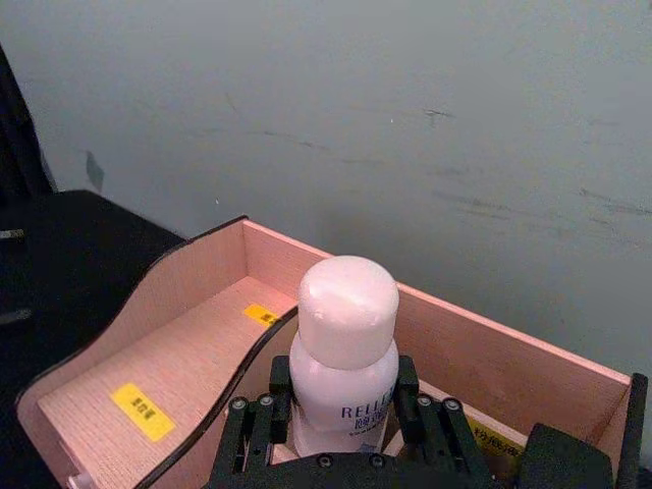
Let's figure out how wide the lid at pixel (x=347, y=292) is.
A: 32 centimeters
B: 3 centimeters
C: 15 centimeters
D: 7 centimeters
B
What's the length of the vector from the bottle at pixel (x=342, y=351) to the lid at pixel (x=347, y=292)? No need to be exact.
2 centimeters
